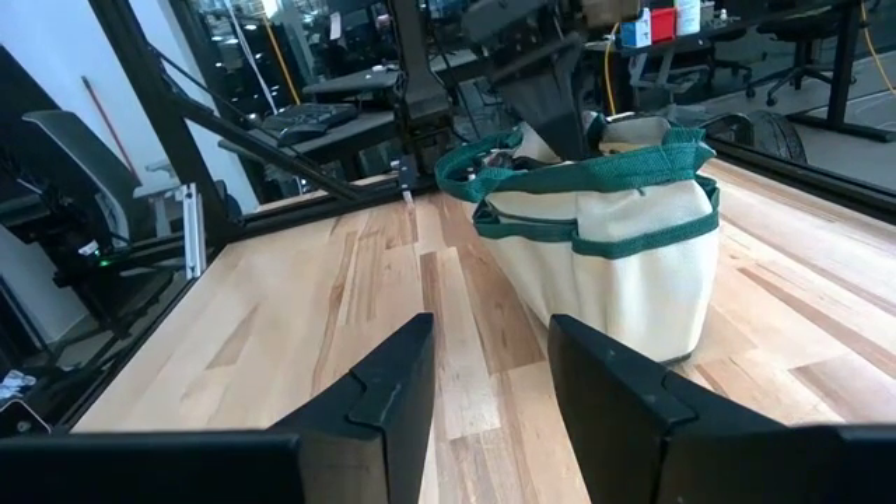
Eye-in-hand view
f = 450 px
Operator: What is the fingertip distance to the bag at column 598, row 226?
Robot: 0.140 metres
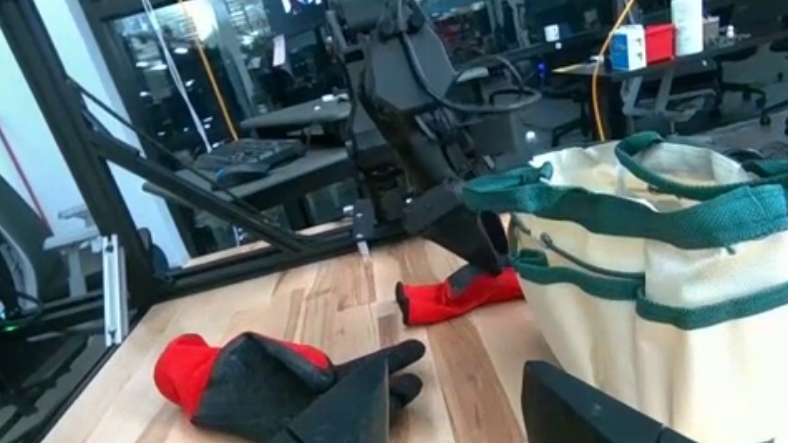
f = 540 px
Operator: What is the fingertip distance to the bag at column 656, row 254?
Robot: 0.162 metres
